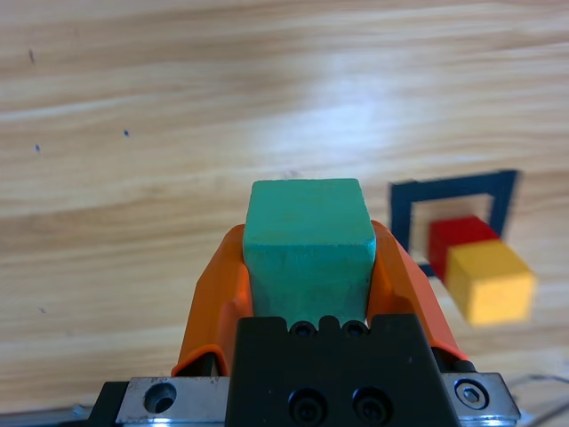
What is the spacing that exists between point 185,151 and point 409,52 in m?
0.17

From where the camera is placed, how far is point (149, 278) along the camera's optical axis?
31.4 cm

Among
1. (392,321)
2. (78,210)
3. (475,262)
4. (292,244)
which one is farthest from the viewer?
(78,210)

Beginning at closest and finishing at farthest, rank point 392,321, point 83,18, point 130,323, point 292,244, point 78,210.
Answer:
point 392,321 < point 292,244 < point 83,18 < point 78,210 < point 130,323

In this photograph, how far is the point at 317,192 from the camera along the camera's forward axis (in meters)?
0.13

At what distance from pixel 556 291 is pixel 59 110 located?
454mm

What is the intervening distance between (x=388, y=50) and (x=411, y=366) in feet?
0.70

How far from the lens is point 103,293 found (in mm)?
321

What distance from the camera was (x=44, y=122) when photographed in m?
0.24

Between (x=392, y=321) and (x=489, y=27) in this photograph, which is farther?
(x=489, y=27)

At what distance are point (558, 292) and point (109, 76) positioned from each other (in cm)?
42.9

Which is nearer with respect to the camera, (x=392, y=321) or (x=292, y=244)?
(x=392, y=321)

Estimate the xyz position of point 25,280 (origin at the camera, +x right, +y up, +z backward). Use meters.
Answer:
(-0.232, -0.058, -0.311)

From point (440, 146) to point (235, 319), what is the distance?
22.2cm

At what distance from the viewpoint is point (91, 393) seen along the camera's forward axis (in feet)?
1.29

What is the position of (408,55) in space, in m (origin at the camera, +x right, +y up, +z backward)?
(0.081, 0.105, -0.226)

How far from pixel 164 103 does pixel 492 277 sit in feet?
0.81

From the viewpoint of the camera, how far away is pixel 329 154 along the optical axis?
0.850 feet

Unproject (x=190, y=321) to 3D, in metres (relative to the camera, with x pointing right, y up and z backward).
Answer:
(-0.025, -0.028, -0.094)

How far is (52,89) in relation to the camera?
9.10 inches

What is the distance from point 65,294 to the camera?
320 mm

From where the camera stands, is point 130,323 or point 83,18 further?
point 130,323

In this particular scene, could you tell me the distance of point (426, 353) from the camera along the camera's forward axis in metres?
0.07
